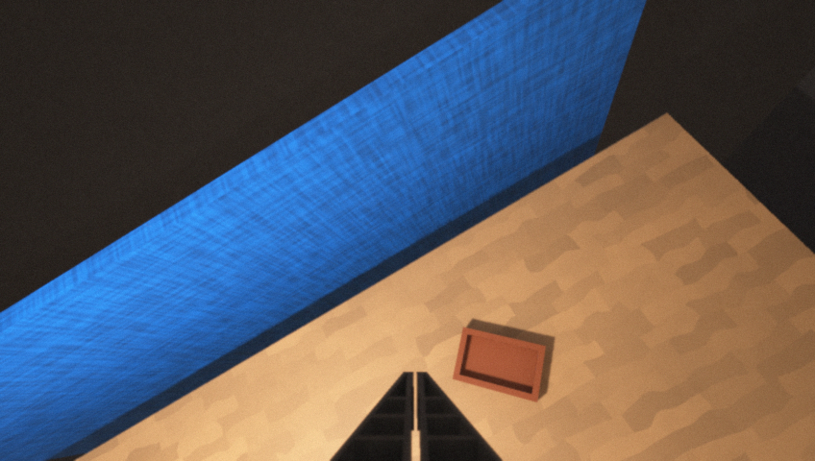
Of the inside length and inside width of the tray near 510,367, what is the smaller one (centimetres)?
4 cm
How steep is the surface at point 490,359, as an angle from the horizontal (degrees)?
0°
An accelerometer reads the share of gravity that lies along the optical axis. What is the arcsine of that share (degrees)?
66°
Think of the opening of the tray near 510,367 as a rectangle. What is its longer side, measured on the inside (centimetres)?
7 cm
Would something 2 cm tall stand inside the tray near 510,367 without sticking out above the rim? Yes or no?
no
